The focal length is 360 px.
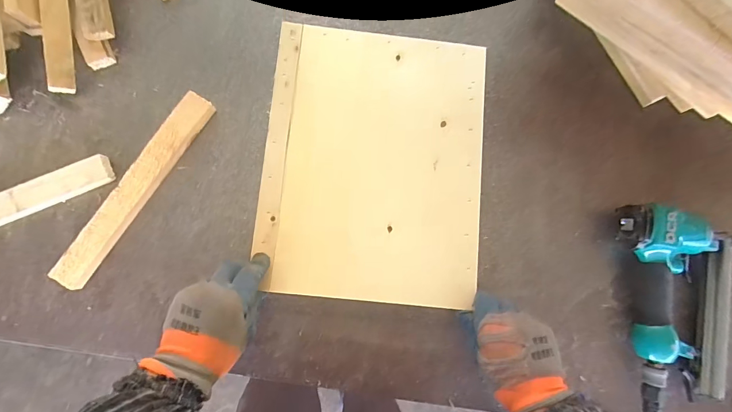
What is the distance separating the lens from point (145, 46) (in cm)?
51.3

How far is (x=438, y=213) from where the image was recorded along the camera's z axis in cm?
47.7

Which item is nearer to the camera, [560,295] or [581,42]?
[560,295]

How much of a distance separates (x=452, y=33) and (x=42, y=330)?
0.69 meters

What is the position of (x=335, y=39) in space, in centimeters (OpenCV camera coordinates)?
(-4.2, -23.1, 50.2)

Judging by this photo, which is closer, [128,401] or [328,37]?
[128,401]

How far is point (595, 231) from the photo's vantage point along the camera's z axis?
501 millimetres

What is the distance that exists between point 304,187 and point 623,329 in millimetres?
466

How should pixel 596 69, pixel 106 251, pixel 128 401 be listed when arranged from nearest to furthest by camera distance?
pixel 128 401, pixel 106 251, pixel 596 69

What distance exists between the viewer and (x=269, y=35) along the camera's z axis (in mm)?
523

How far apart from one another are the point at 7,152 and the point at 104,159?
0.14m

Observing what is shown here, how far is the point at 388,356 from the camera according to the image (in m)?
0.47

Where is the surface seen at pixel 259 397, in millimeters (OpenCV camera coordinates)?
(-215, 388, 729)

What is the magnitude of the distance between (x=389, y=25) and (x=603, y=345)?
0.54m

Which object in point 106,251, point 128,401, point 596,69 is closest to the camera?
point 128,401

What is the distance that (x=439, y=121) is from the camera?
494 millimetres

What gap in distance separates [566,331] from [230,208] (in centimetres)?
48.5

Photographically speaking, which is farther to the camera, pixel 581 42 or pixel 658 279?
pixel 581 42

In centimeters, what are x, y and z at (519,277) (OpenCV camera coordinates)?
(20.7, 9.6, 49.0)

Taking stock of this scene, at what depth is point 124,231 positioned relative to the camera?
466mm

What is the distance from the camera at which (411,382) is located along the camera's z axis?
0.47 meters

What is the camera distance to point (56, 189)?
17.86 inches

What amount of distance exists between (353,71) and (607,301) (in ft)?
1.54
